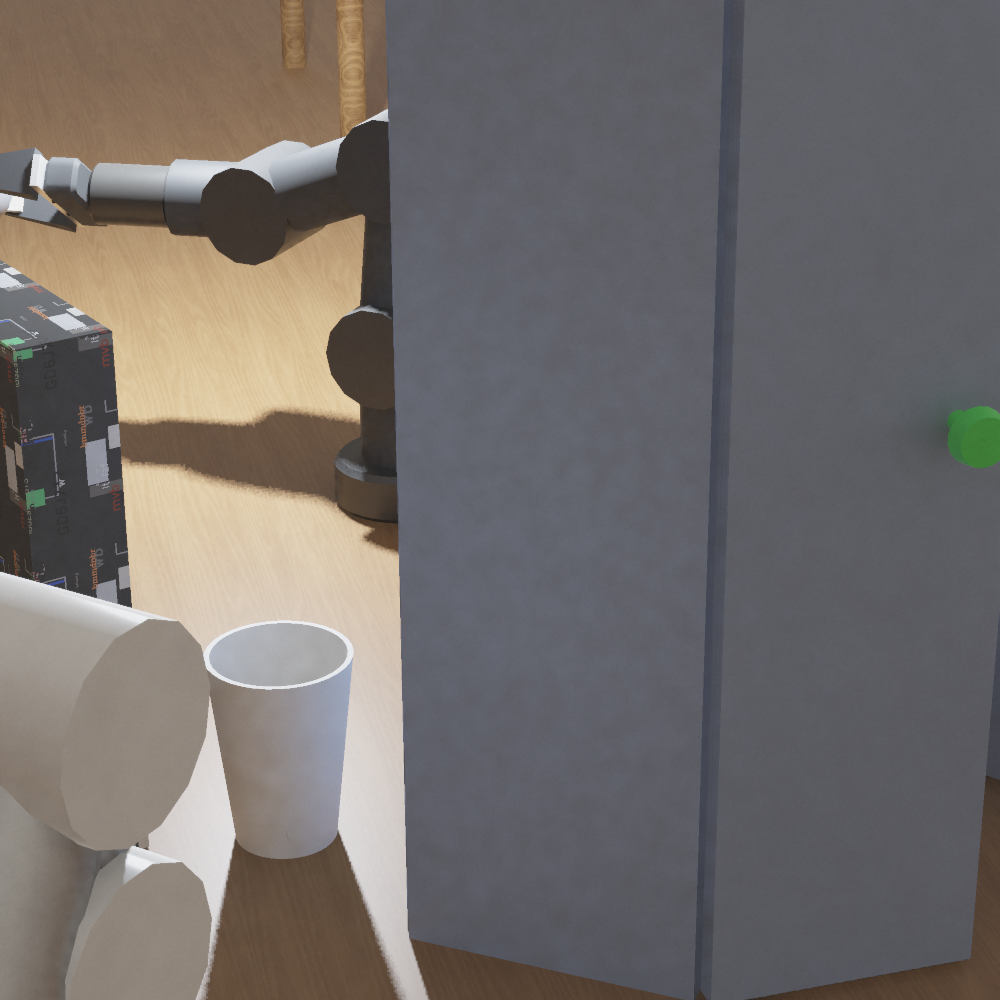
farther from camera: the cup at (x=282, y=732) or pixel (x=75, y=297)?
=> Pixel (x=75, y=297)
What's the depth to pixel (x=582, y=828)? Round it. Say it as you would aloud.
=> Four feet
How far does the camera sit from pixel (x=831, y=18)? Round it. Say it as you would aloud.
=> Three feet
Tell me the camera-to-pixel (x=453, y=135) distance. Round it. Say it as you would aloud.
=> Four feet
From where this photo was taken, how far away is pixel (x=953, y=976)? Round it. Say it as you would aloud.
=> Four feet
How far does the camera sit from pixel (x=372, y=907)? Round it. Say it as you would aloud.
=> Four feet
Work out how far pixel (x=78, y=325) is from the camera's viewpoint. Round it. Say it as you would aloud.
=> Four feet
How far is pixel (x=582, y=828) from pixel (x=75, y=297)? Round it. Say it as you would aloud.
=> Four feet
